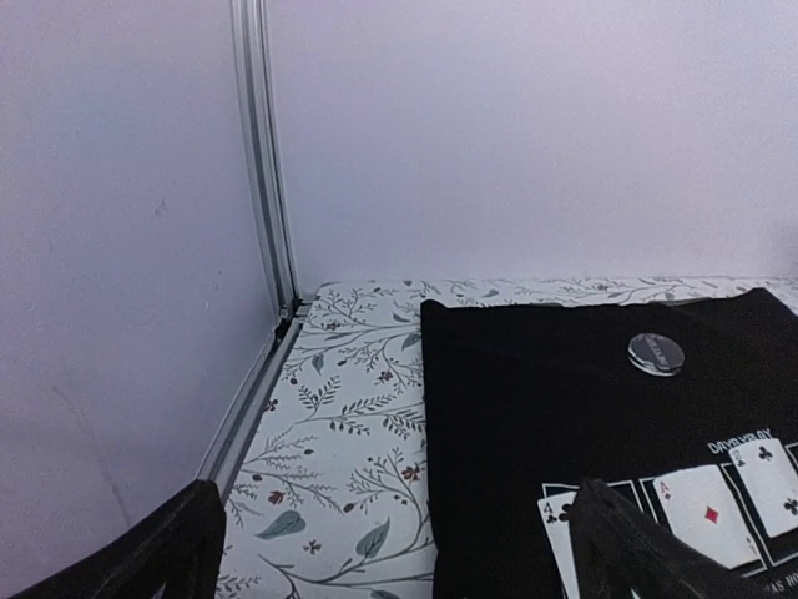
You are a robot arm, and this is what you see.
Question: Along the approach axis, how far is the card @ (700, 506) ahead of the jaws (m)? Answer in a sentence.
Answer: The fingertips would come level with the card @ (700, 506) after a forward move of 0.069 m.

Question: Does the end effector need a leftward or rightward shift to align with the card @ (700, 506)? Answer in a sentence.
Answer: Relative to the end effector, the card @ (700, 506) falls on the right.

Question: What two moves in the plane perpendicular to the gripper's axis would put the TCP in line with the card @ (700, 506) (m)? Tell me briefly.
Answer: Go 0.207 m to the right and 0.135 m down.

